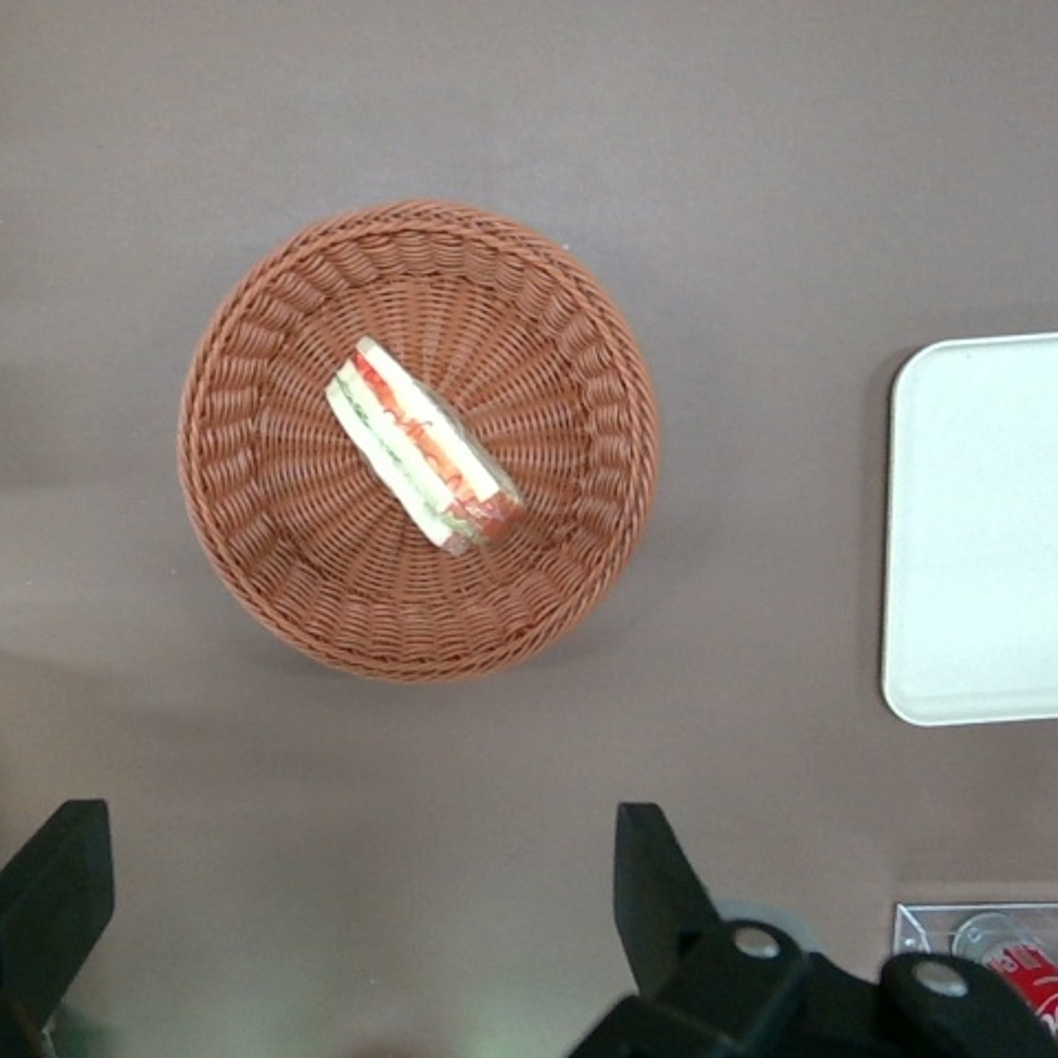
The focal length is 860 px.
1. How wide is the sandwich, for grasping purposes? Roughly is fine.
It's about 5 centimeters across.
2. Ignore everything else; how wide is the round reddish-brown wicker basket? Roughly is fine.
That'd be about 29 centimeters.
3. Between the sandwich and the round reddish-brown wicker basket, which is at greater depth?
That would be the round reddish-brown wicker basket.
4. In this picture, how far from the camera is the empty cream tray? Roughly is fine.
It's 58 centimeters away.
